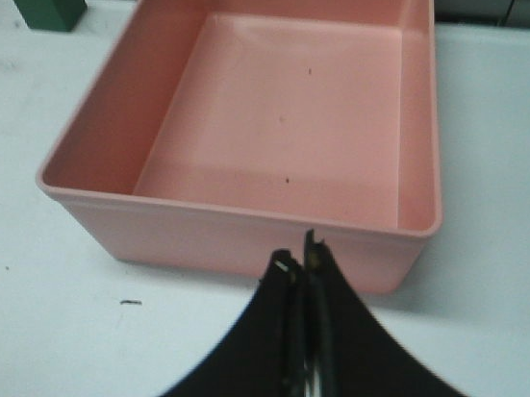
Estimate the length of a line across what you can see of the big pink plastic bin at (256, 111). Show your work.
True size ~ 23.8 cm
Edges: (75, 113), (436, 113)
Size in pixels = 436 - 75 = 361 px
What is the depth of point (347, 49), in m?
0.500
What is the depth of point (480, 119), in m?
0.444
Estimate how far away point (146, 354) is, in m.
0.317
